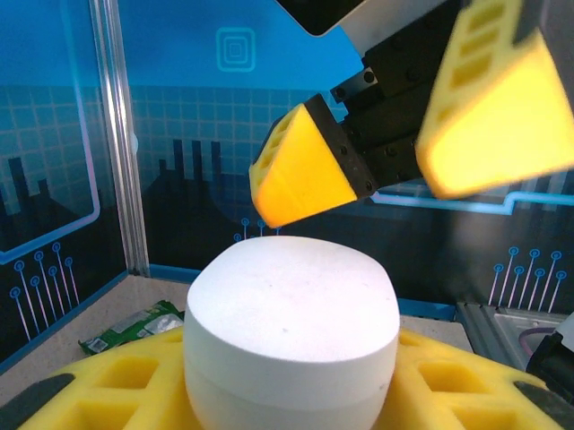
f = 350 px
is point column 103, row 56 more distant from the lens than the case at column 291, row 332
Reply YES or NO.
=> YES
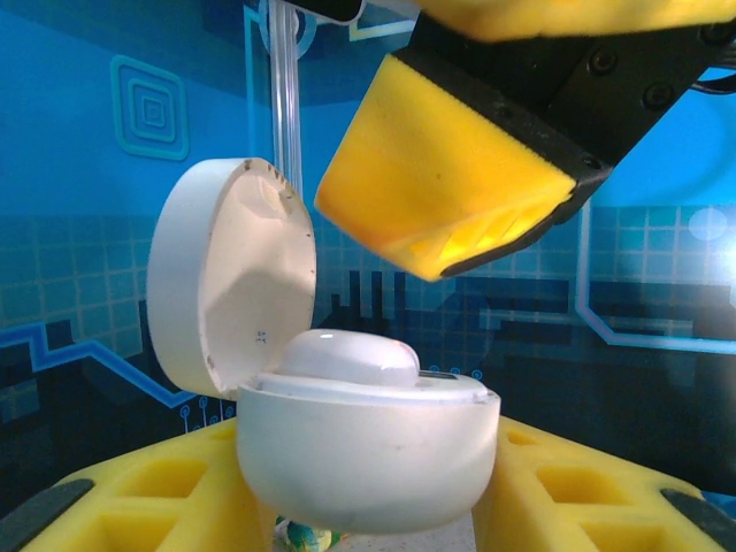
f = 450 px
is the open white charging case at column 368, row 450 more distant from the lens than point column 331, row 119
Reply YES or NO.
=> NO
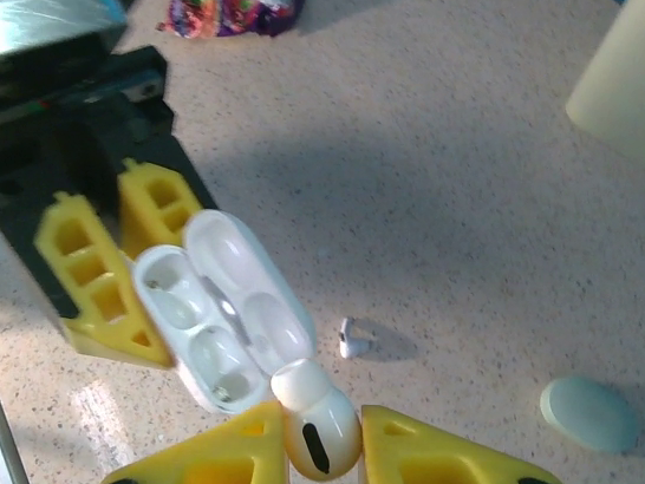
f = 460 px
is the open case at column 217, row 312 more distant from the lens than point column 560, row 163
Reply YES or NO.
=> NO
